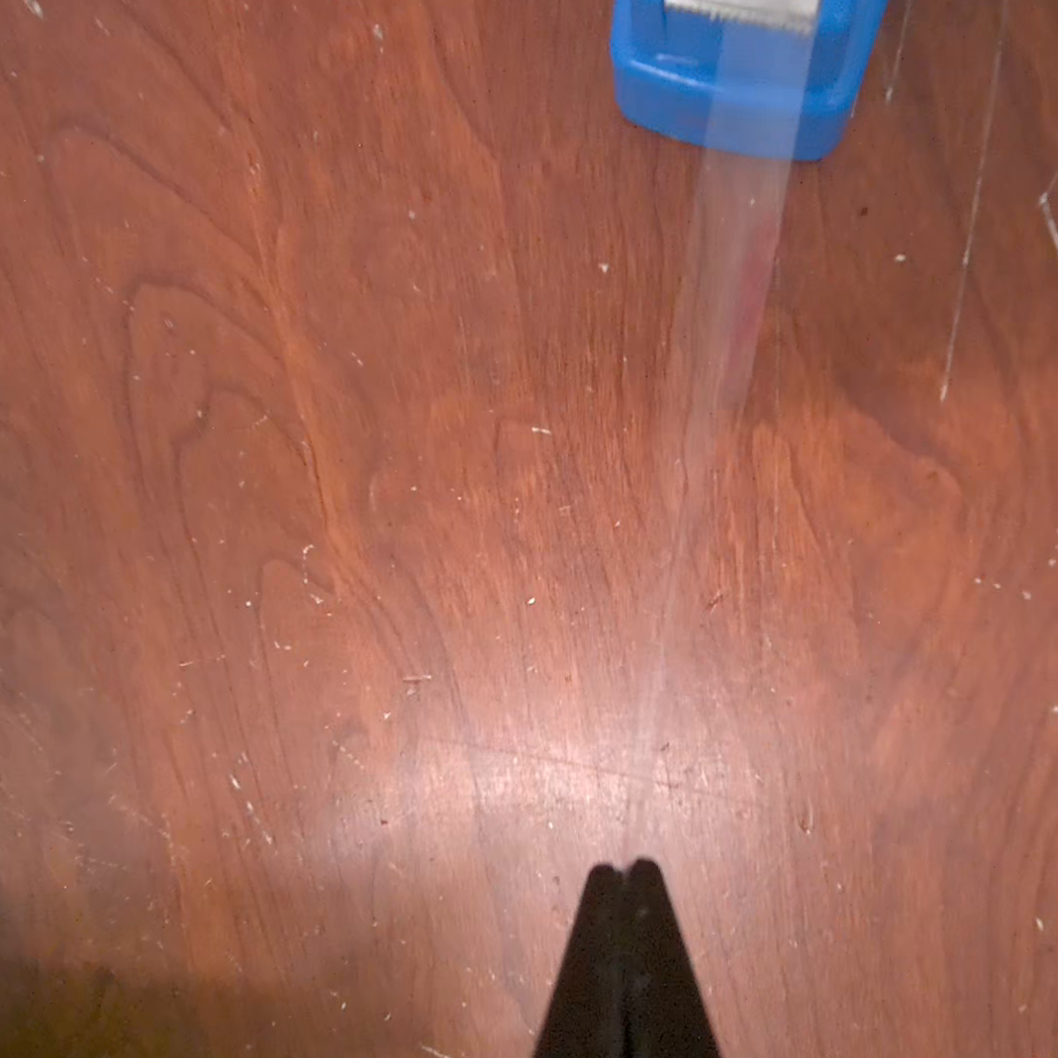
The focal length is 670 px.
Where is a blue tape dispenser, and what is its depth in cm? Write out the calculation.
Location: (742, 39)
Edge pixels: (611, 51), (870, 51)
Apparent span = 870 - 611 = 259 px
True span ≈ 4.7 cm
Depth = focal length × true span / apparent span = 670 × 4.7 / 259 = 12.2 cm
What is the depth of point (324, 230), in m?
0.163
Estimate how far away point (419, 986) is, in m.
0.205
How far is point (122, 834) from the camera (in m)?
0.206
